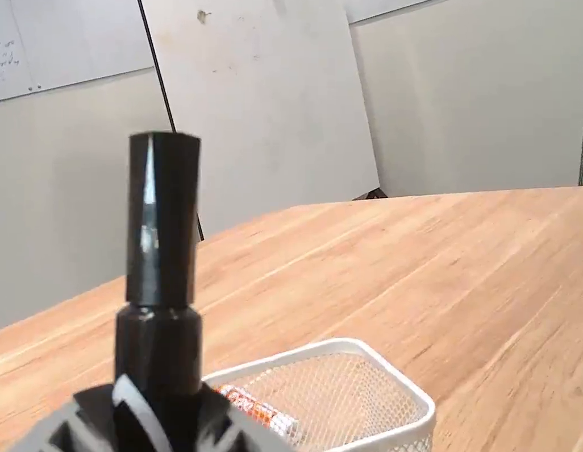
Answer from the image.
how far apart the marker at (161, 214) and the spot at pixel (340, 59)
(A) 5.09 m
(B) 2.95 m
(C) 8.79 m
B
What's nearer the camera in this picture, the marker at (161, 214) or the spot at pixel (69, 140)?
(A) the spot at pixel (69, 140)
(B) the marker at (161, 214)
B
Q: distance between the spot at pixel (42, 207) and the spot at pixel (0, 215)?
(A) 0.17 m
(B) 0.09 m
A
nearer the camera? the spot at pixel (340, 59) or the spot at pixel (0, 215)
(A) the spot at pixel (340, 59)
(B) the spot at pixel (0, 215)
B
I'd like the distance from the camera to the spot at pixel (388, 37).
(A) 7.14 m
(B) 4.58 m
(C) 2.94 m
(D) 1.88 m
C
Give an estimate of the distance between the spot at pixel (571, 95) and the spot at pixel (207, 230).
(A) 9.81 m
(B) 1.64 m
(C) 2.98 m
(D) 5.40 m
B
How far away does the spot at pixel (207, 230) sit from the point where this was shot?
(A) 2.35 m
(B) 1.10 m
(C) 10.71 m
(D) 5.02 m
A
